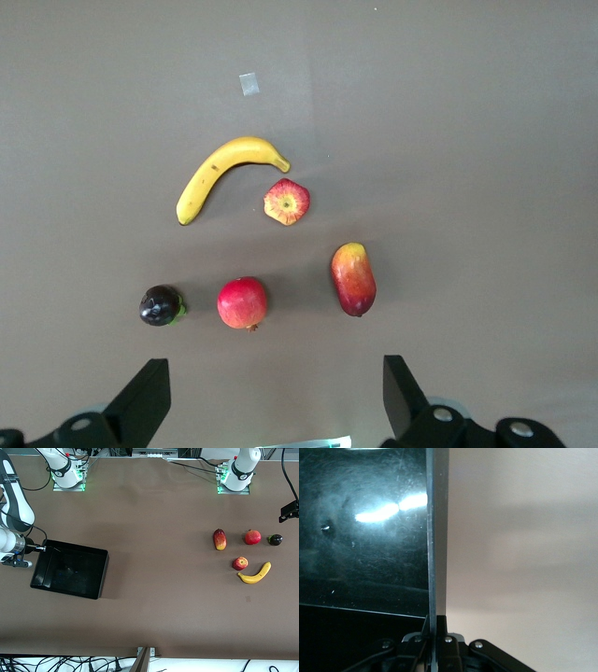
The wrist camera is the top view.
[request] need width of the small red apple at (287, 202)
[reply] about 6.2 cm
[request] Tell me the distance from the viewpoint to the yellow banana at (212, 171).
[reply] about 52.9 cm
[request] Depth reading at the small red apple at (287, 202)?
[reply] about 52.1 cm
